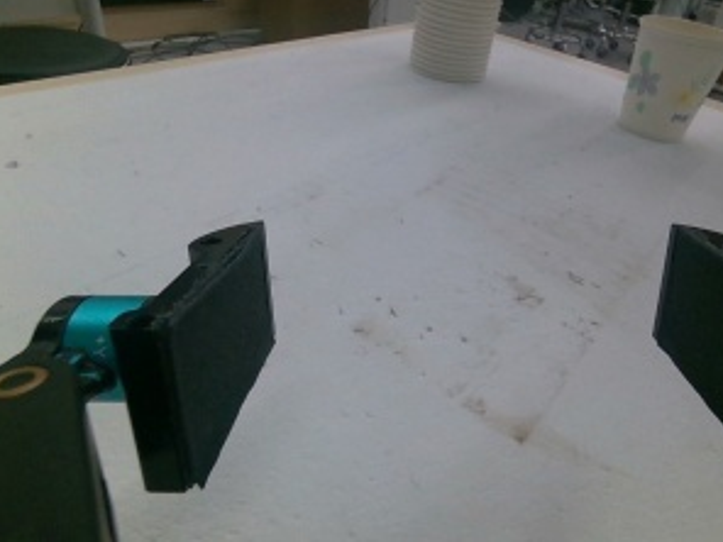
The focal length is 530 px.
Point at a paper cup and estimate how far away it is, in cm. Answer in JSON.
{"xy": [682, 50], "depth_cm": 37.6}
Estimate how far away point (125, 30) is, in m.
2.353
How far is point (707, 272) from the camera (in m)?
0.092
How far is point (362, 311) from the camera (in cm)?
21.2
